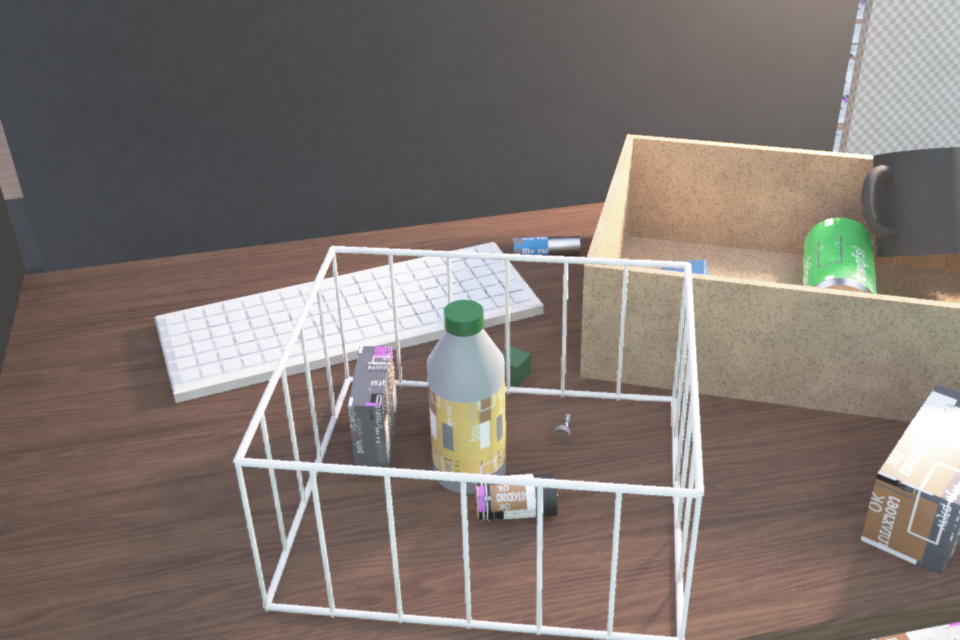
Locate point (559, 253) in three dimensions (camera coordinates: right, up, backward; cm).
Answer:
(8.4, 7.0, -116.5)

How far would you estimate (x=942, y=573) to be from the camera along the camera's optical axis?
804 millimetres

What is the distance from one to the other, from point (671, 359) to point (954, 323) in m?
0.230

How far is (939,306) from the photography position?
0.874m

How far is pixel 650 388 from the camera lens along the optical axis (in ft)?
3.242

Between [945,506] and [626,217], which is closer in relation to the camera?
[945,506]

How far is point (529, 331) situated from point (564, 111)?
425 millimetres

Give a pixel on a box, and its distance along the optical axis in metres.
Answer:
(373, 407), 0.865 metres

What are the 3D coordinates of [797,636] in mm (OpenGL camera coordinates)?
(222, -221, -770)

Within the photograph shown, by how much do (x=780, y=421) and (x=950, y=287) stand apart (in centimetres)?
29.1

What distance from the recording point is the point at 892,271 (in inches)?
44.52

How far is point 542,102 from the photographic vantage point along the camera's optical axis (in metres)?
1.371

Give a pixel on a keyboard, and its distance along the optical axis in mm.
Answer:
(267, 320), 1060 mm

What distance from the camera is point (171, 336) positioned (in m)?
1.045

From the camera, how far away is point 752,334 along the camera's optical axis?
0.932m

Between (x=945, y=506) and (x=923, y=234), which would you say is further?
(x=923, y=234)

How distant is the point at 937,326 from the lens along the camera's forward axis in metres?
0.885

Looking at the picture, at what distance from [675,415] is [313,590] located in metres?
0.343

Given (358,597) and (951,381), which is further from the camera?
(951,381)
